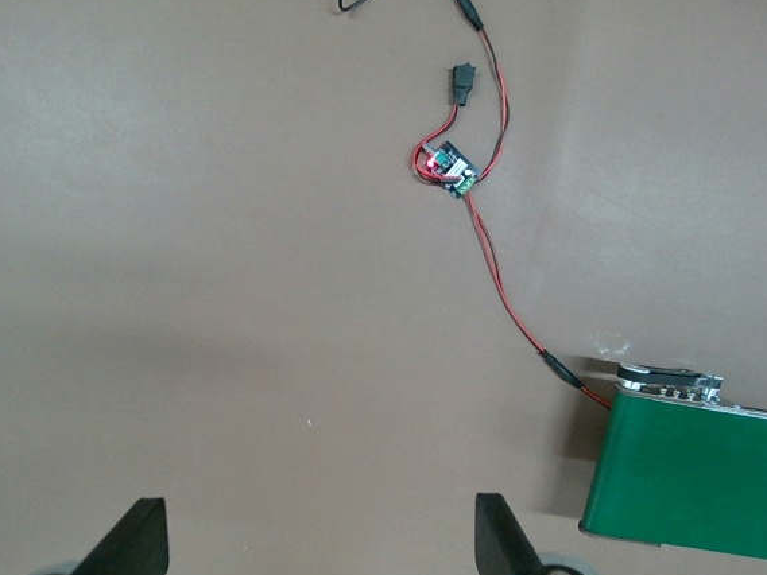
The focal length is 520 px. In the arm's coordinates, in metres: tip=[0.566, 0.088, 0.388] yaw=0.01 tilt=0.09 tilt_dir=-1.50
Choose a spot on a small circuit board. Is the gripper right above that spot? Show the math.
Small circuit board: pixel (448, 162)
Where the gripper would land: (345, 302)
Gap right in the picture ≈ 0.106 m
Gap up in the picture ≈ 0.142 m
Picture right, in the arm's axes = (cos(yaw), sin(yaw)) = (cos(0.01), sin(0.01)) = (1.000, 0.010)
Picture up, in the arm's axes = (-sin(yaw), cos(yaw)) = (-0.010, 1.000)
Move = gap right × picture right + gap up × picture up = 0.106 × (1.000, 0.010) + 0.142 × (-0.010, 1.000) = (0.105, 0.143) m
Goal = tip + move = (0.566, 0.088) + (0.105, 0.143) = (0.671, 0.231) m
Distance to move = √(0.105² + 0.143²) = 0.177 m
Lined up (within 0.02 m)? 0.177 ≥ 0.02, so no
